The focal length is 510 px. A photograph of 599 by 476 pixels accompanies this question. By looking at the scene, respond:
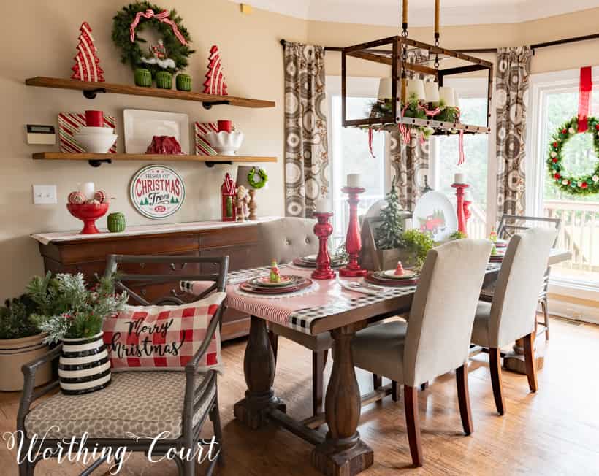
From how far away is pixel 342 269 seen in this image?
258 centimetres

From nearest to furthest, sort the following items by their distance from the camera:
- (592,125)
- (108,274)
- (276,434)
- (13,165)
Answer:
(108,274), (276,434), (13,165), (592,125)

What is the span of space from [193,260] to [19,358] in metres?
1.41

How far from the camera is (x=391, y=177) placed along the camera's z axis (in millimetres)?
4918

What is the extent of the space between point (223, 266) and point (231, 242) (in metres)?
1.46

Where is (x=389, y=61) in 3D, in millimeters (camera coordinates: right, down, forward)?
(471, -921, 2660)

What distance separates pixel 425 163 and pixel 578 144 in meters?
1.30

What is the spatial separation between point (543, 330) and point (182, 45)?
3.29 m

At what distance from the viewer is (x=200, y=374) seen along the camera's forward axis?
1.91 m

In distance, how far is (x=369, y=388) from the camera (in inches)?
119

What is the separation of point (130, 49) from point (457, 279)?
267 cm

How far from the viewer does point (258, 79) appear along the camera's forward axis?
432cm

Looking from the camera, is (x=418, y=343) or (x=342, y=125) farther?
(x=342, y=125)

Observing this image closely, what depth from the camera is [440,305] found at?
2.12 m

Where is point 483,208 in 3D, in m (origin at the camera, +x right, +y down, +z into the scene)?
(1.80, -0.29, 4.99)

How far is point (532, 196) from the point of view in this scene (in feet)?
15.4

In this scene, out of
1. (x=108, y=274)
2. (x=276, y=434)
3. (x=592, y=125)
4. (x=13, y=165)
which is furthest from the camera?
(x=592, y=125)

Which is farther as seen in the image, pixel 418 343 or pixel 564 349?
pixel 564 349

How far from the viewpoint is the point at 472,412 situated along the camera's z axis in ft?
8.80

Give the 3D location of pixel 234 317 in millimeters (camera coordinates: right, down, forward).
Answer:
(-477, 585, 3758)

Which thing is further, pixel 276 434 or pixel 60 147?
pixel 60 147

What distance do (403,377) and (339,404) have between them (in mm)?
296

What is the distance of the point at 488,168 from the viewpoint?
191 inches
